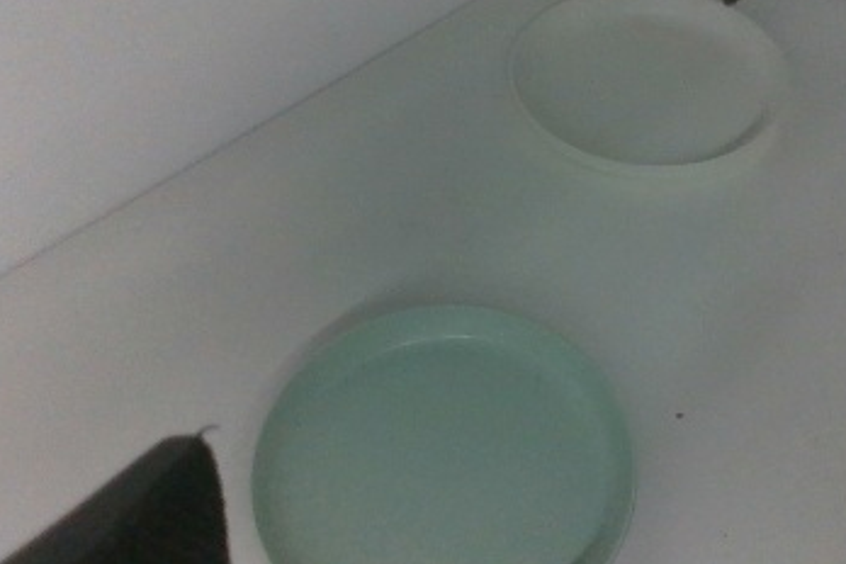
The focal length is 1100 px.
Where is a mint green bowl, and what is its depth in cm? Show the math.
Location: (443, 477)
Endpoints: (254, 480), (633, 480)
Apparent size = 633 - 254 = 379 px
Real size: about 19.3 cm
Distance = focal length * real size / apparent size = 1100 * 19.3 / 379 = 56.0 cm
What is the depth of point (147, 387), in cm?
61.6
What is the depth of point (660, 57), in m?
0.78
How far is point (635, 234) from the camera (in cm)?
67.7
